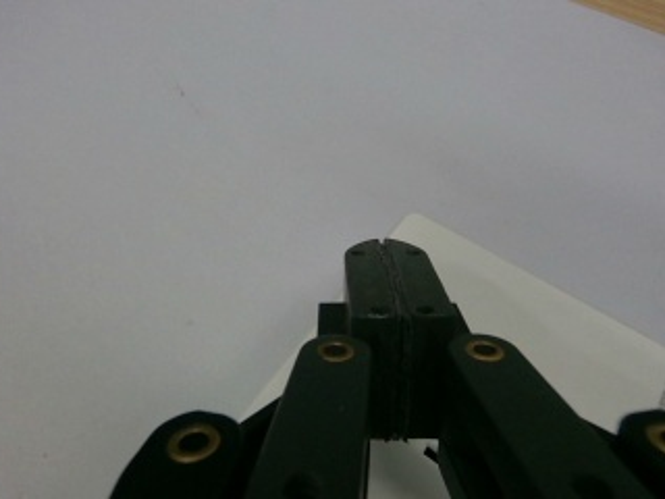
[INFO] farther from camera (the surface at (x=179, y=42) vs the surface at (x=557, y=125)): The surface at (x=179, y=42)
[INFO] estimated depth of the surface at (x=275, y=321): 14cm
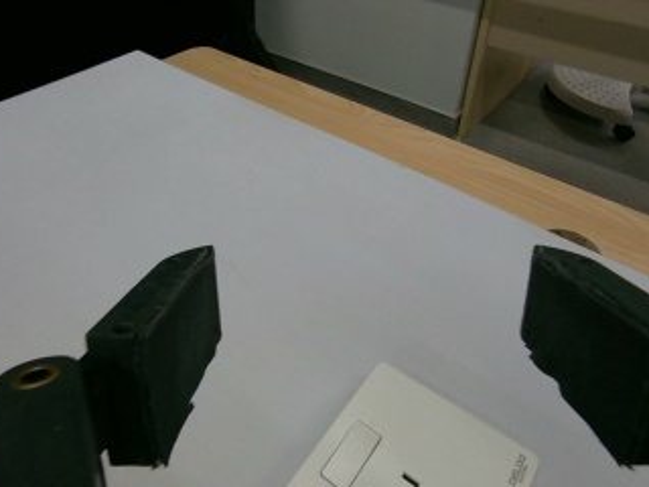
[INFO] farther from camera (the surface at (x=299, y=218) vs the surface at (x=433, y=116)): The surface at (x=433, y=116)
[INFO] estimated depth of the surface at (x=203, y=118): 45cm
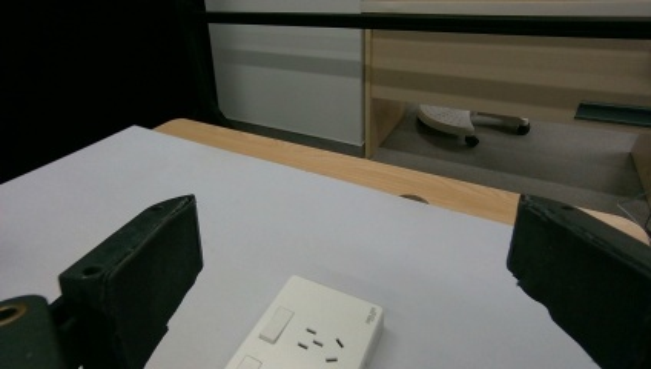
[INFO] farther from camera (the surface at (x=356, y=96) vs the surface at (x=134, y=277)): The surface at (x=356, y=96)
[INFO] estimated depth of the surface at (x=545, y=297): 8cm
